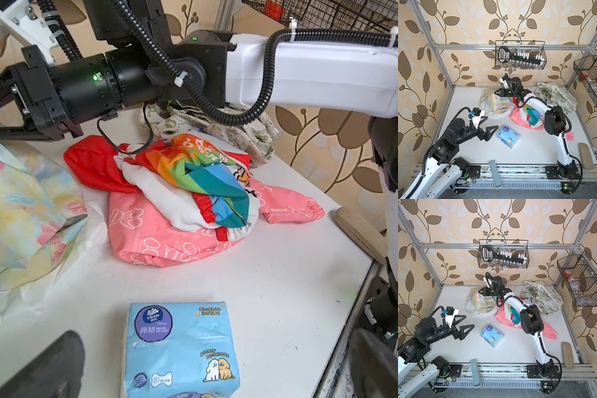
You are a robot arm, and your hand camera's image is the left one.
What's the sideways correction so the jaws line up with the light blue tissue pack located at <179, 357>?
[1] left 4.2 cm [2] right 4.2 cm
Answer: 1
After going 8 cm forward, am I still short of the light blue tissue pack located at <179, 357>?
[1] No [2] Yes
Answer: 2
